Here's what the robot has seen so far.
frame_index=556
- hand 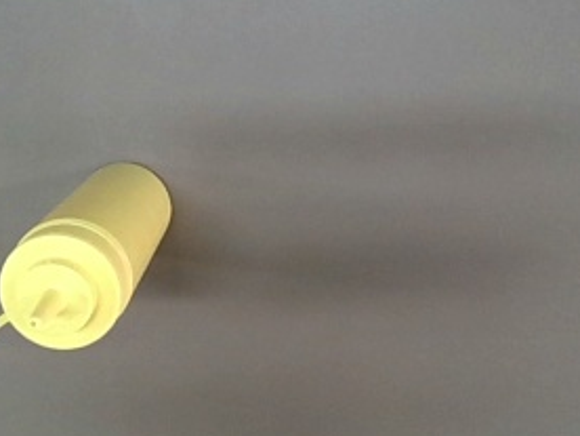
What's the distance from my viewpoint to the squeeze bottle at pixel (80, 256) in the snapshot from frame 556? 15.5 in
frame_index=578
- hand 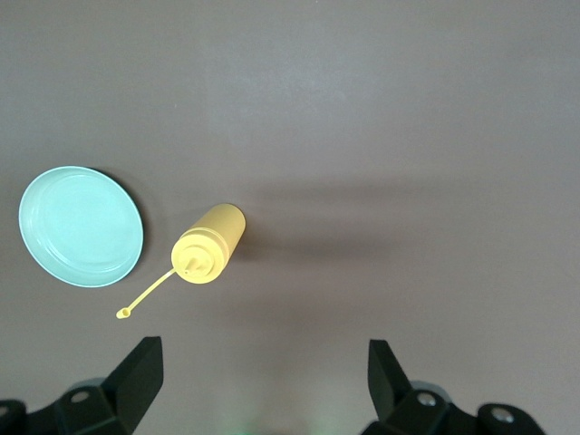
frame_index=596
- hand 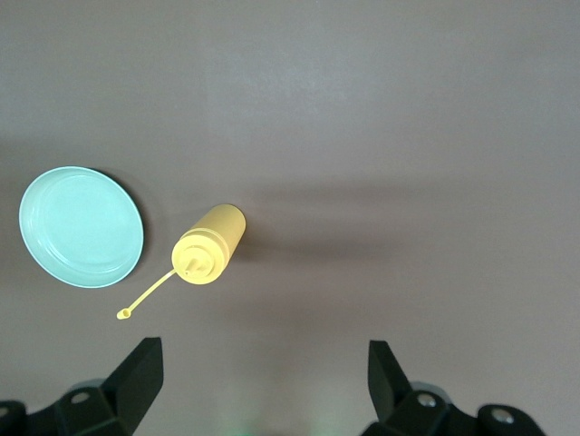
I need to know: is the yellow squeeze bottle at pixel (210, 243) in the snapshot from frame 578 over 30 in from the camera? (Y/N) N
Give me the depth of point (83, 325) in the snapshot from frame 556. 15.7 in
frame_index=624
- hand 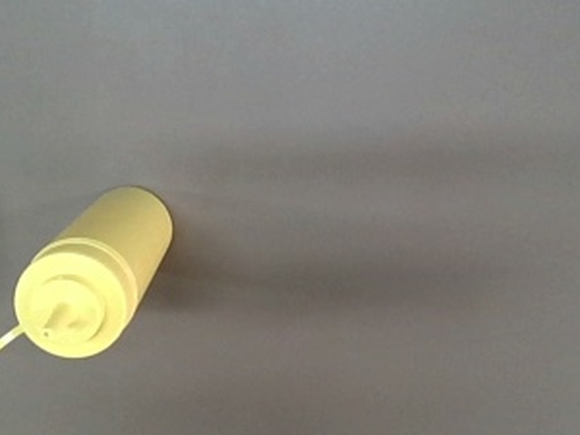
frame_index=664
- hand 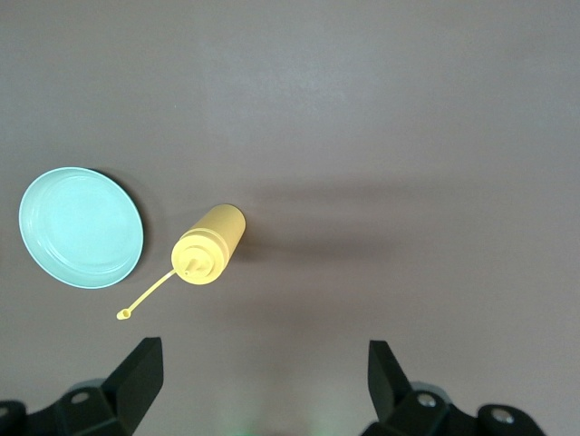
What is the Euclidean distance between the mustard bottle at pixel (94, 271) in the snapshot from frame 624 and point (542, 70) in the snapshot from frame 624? 13.1 in
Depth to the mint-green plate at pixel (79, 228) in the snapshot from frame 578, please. 22.3 in
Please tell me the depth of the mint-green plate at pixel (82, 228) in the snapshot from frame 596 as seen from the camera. 22.3 in
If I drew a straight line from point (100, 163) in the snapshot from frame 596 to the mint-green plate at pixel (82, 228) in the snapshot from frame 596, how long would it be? 4.5 in
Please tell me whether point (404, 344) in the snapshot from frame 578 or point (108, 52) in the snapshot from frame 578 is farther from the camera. point (404, 344) in the snapshot from frame 578
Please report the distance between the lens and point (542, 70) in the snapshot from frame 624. 20.6 in
